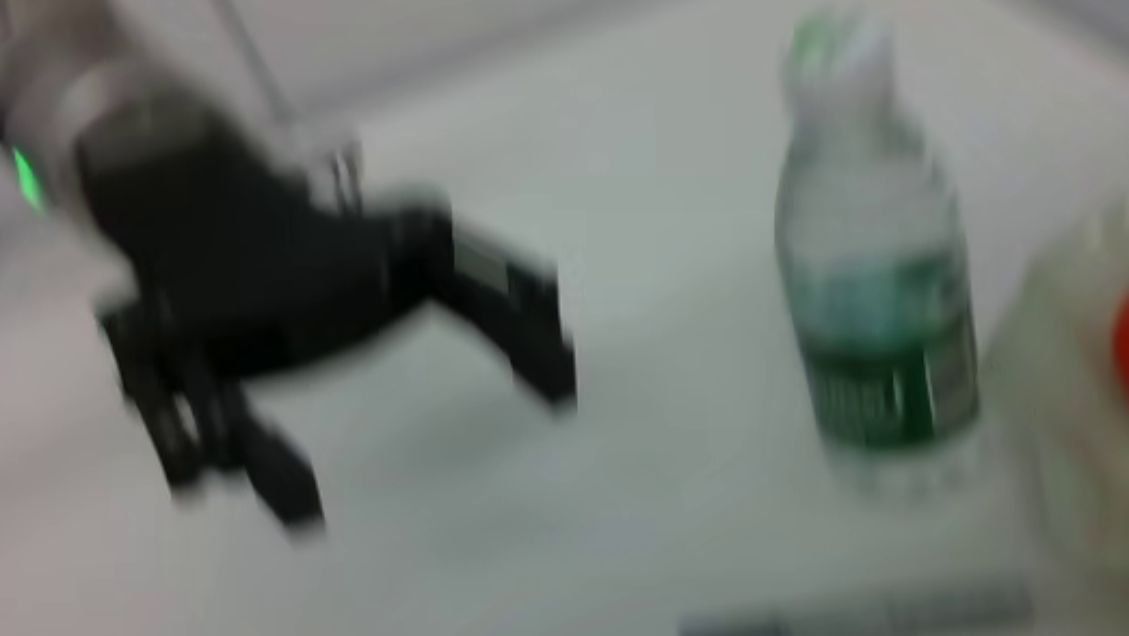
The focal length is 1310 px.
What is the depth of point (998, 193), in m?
0.607
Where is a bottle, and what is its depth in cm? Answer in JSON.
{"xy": [868, 223], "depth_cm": 39.6}
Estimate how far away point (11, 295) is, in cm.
76.7
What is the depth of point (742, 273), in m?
0.608
